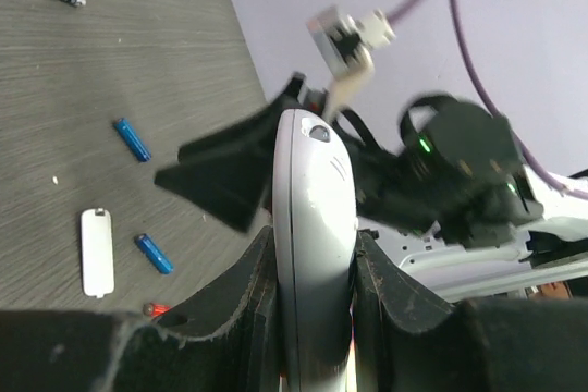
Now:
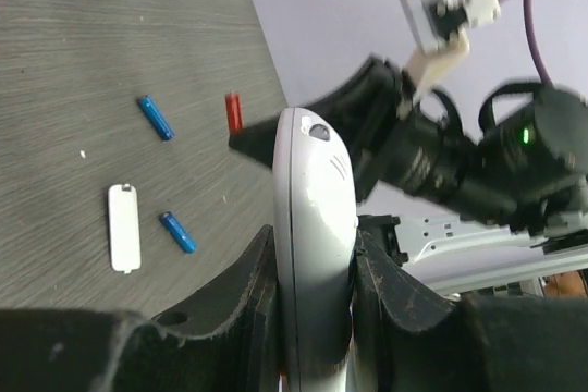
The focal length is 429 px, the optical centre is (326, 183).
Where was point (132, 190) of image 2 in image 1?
[106, 214]
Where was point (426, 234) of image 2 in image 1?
[405, 248]
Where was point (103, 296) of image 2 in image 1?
hidden
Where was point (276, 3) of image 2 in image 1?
[260, 19]
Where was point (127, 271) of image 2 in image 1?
[100, 296]
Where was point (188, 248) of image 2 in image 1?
[165, 269]
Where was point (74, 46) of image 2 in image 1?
[48, 72]
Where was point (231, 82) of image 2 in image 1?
[213, 99]
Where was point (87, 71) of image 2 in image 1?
[61, 96]
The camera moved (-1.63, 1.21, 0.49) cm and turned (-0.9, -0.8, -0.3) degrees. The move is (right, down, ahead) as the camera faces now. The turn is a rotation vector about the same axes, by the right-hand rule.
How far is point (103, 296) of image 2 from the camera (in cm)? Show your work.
Match in image 1: hidden, so can't triangulate
Estimated depth ≈ 27.4 cm
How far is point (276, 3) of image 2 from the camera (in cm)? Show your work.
Match in image 1: (260, 19)
Lens distortion: small
Corrected for the turn = (260, 19) rotated by (0.9, 0.8, 0.3) degrees = (267, 11)
Shift in x = 267 - 276 = -9 px, too small to triangulate
Estimated depth ≈ 75.7 cm
